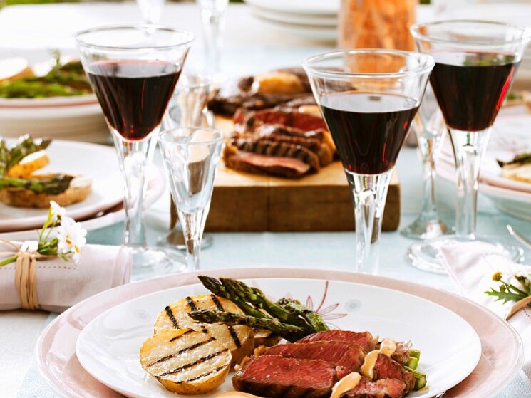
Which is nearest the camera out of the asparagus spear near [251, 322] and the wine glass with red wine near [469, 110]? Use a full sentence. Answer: Between the asparagus spear near [251, 322] and the wine glass with red wine near [469, 110], the one more in the foreground is the asparagus spear.
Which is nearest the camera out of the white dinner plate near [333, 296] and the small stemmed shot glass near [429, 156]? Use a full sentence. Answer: Between the white dinner plate near [333, 296] and the small stemmed shot glass near [429, 156], the one more in the foreground is the white dinner plate.
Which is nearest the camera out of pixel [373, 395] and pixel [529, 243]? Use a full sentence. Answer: Between pixel [373, 395] and pixel [529, 243], the one more in the foreground is pixel [373, 395].
